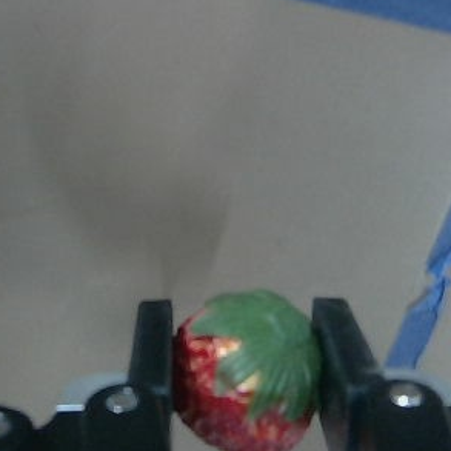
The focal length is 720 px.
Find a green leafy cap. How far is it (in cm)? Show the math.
Position in the image: (280, 353)
Edge pixels: (236, 292), (288, 419)
Size in pixels = sqrt((288 - 236)^2 + (419 - 292)^2) = 137 px
True size ≈ 2.6 cm
Depth = focal length * true size / size in pixels = 720 * 2.6 / 137 = 13.7 cm
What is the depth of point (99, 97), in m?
0.14
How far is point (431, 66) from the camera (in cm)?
15.1
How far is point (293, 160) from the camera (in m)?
0.15
